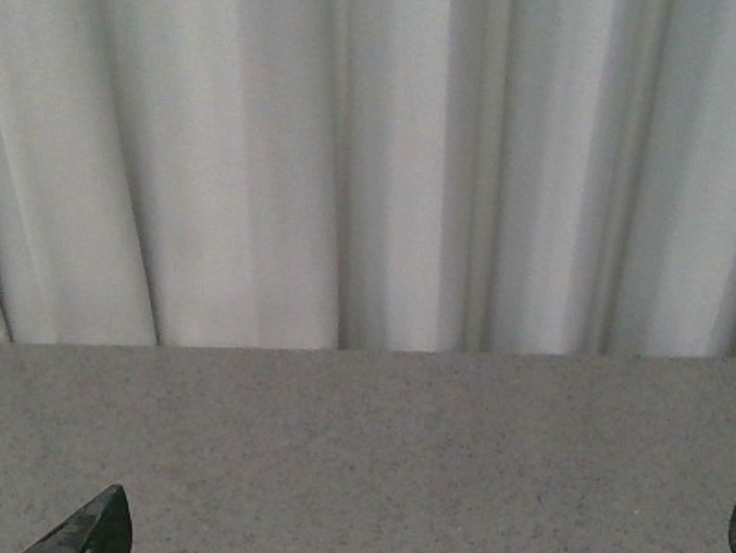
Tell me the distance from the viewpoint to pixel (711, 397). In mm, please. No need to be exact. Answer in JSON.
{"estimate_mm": 627}
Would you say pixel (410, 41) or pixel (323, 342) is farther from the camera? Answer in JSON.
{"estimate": "pixel (323, 342)"}
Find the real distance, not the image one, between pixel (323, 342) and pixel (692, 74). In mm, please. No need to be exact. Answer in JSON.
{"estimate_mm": 396}
